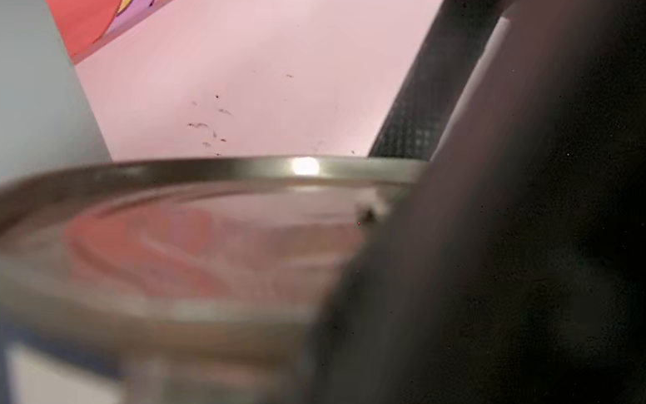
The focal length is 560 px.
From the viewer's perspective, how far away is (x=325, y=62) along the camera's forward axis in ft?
1.804

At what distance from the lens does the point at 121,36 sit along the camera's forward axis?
1.907ft

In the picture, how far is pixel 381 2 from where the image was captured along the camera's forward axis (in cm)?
61.1

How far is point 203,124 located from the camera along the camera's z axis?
50.1cm
